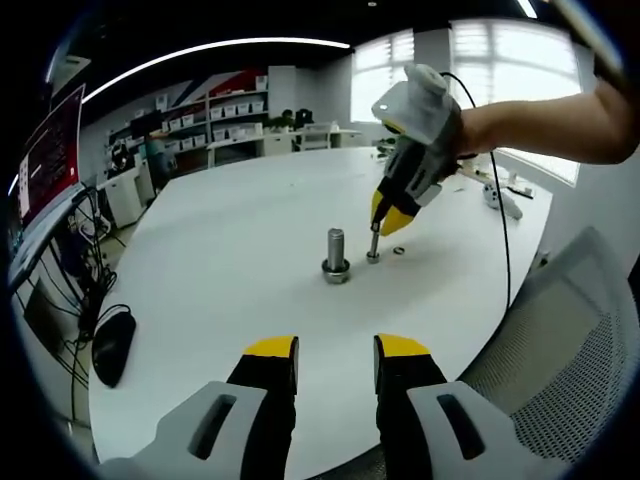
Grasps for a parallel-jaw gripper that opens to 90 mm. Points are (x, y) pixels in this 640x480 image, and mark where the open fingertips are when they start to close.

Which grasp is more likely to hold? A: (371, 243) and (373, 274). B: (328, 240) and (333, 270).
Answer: B

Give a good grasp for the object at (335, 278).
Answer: [[322, 255], [349, 252]]

